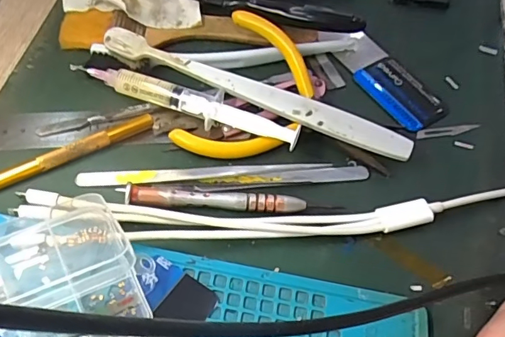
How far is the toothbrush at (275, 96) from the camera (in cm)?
27.1
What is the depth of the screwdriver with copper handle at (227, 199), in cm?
24.8
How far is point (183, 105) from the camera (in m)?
0.268
